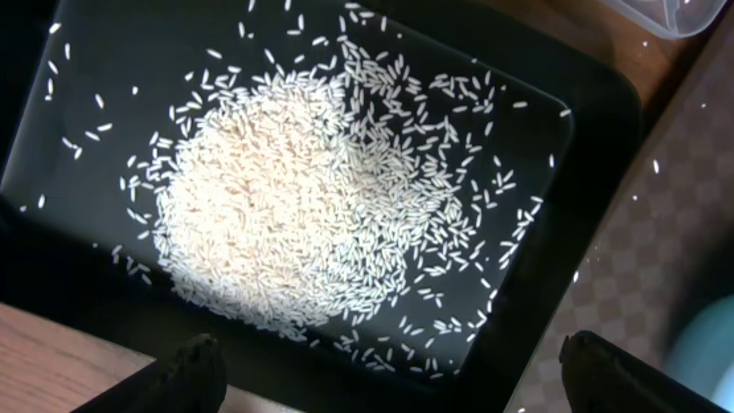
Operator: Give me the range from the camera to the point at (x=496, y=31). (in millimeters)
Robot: 178 millimeters
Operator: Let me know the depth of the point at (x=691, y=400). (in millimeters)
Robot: 59 millimeters
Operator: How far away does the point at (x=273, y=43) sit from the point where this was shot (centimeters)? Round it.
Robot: 20 centimeters
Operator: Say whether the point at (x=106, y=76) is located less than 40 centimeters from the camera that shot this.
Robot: yes
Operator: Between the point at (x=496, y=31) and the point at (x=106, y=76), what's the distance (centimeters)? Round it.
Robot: 18 centimeters
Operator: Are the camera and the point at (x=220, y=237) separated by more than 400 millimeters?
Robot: no
